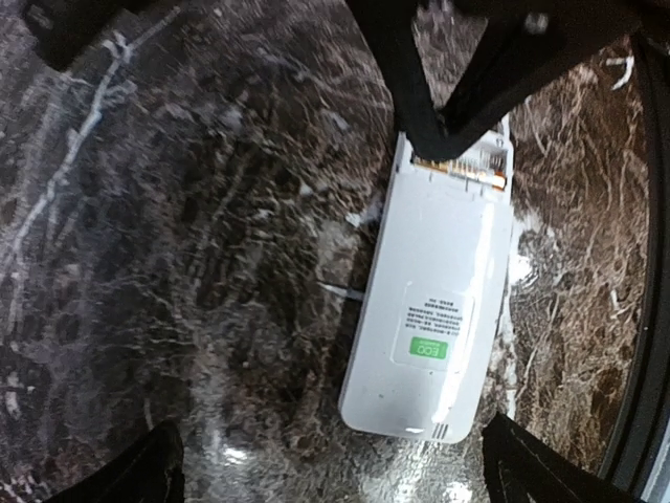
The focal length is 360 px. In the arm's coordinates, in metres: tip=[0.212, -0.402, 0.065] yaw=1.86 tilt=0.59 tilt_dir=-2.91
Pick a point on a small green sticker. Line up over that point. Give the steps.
Small green sticker: at (427, 346)
Going straight down, the gripper lands at: (329, 401)
Error right in the image ≈ 0.037 m
Error up in the image ≈ 0.025 m
Image right, in the arm's axes = (cos(yaw), sin(yaw)) = (cos(1.86), sin(1.86)) = (-0.285, 0.958)
Image up, in the arm's axes = (-sin(yaw), cos(yaw)) = (-0.958, -0.285)
Move = error right × image right + error up × image up = 0.037 × (-0.285, 0.958) + 0.025 × (-0.958, -0.285) = (-0.034, 0.028) m
New position = tip + move = (0.212, -0.402) + (-0.034, 0.028) = (0.178, -0.374) m
Distance to move = √((-0.034)² + 0.028²) = 0.044 m
Lined up before moving (within 0.02 m)? 0.044 ≥ 0.02, so no
